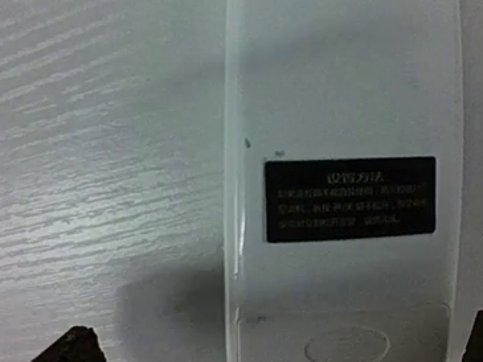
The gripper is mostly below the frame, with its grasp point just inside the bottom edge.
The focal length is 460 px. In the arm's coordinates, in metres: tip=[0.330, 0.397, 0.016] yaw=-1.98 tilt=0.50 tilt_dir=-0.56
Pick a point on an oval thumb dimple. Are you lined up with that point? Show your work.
Oval thumb dimple: at (351, 345)
Spot straight below the gripper: (281, 356)
Offset right in the picture: about 0.016 m
Offset up in the picture: about 0.004 m
Picture right, in the arm's axes = (cos(yaw), sin(yaw)) = (cos(-1.98), sin(-1.98)) = (-0.398, -0.917)
Picture up, in the arm's axes = (-sin(yaw), cos(yaw)) = (0.917, -0.398)
Move = offset right * picture right + offset up * picture up = 0.016 * (-0.398, -0.917) + 0.004 * (0.917, -0.398) = (-0.003, -0.016) m
New position = tip + move = (0.330, 0.397) + (-0.003, -0.016) = (0.327, 0.381) m
Length of the move = sqrt((-0.003)^2 + (-0.016)^2) = 0.016 m
Lined up (within 0.02 m)? 0.016 < 0.02, so yes
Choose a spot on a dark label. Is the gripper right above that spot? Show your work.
Dark label: at (351, 201)
Spot straight below the gripper: (281, 356)
Offset right in the picture: about 0.015 m
Offset up in the picture: about 0.036 m
Picture right, in the arm's axes = (cos(yaw), sin(yaw)) = (cos(-1.98), sin(-1.98)) = (-0.398, -0.917)
Picture up, in the arm's axes = (-sin(yaw), cos(yaw)) = (0.917, -0.398)
Move = offset right * picture right + offset up * picture up = 0.015 * (-0.398, -0.917) + 0.036 * (0.917, -0.398) = (0.027, -0.028) m
New position = tip + move = (0.330, 0.397) + (0.027, -0.028) = (0.357, 0.369) m
Length of the move = sqrt(0.027^2 + (-0.028)^2) = 0.039 m
Lined up (within 0.02 m)? 0.039 >= 0.02, so no
